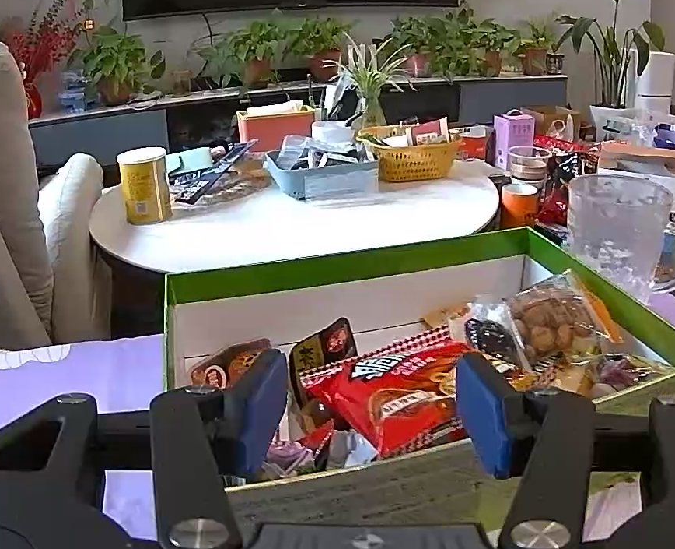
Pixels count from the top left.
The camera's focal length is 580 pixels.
Of the spot at pixel (531,72) and the spot at pixel (351,239), the camera is farther from the spot at pixel (531,72).
The distance between the lens and the spot at pixel (264,39) is 92.5 inches.
Weighing the spot at pixel (221,385) against the spot at pixel (583,38) for camera distance, the nearer is the spot at pixel (221,385).
The spot at pixel (613,497) appears at a camera distance of 10.7 inches.
The picture puts the spot at pixel (189,153) at a depth of 45.1 inches.
distance from the spot at pixel (583,38) to the spot at pixel (613,497) is roughly 124.3 inches
The distance separating the spot at pixel (221,385) and the spot at pixel (531,72) is roughly 111.8 inches.
